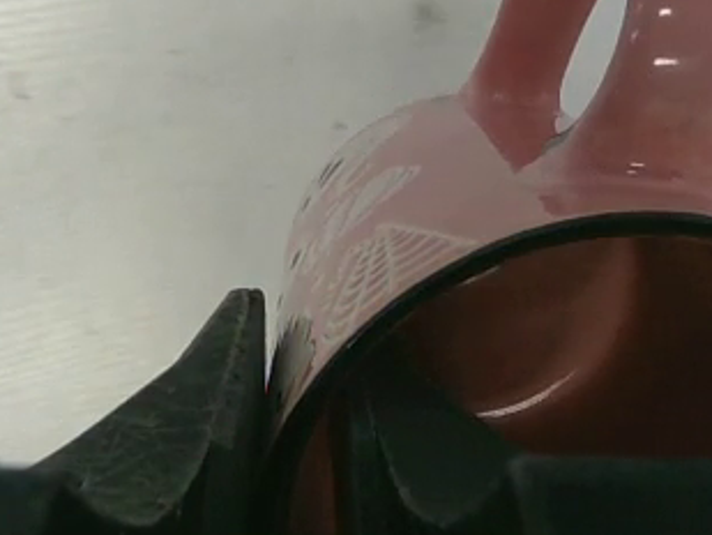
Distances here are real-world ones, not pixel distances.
the spot at pixel (480, 192)–the spot at pixel (261, 63) distance: 20.6 centimeters
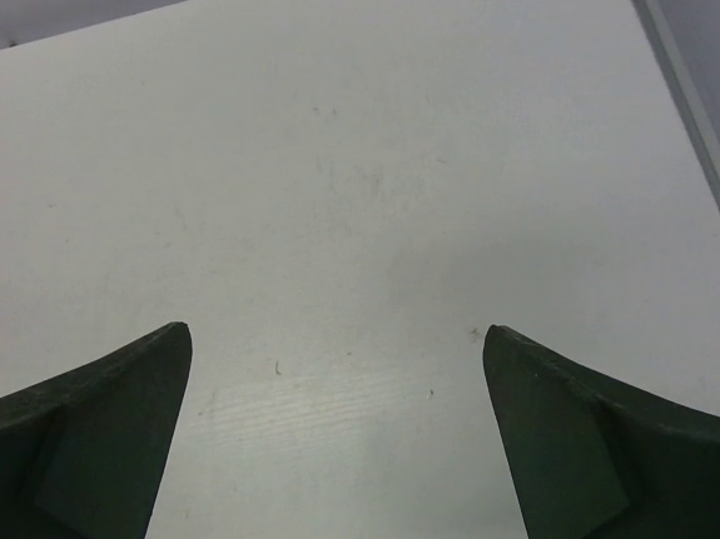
the spot at pixel (282, 63)–the spot at pixel (710, 151) distance: 35.3 centimeters
